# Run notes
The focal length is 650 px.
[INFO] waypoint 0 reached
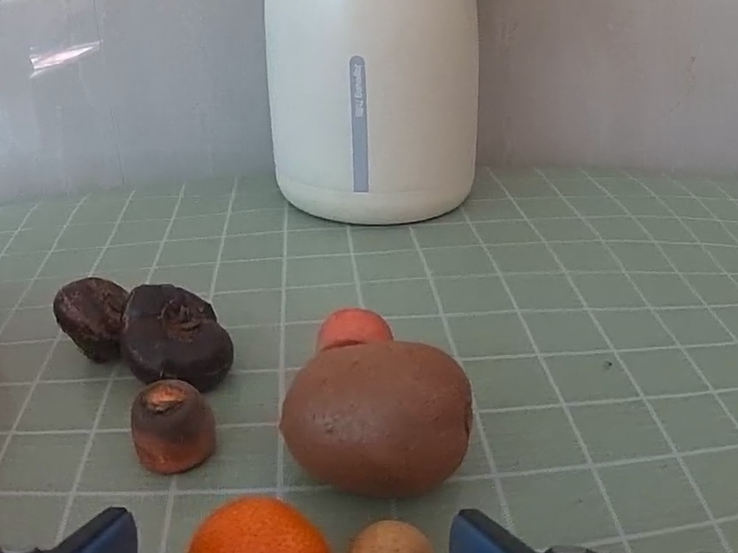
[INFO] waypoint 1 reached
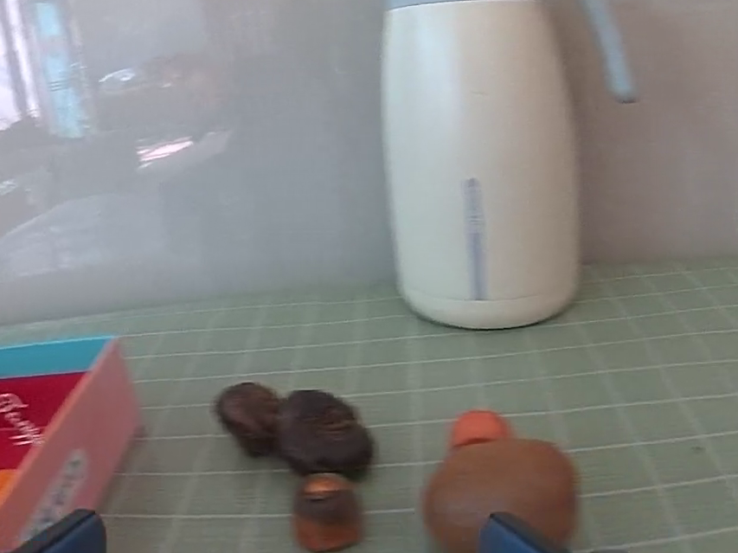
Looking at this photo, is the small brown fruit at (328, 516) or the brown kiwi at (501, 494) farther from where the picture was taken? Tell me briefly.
The small brown fruit is further away.
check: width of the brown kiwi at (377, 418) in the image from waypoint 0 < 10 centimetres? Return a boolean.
True
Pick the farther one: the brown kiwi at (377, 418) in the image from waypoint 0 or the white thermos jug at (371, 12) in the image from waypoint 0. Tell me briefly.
That would be the white thermos jug.
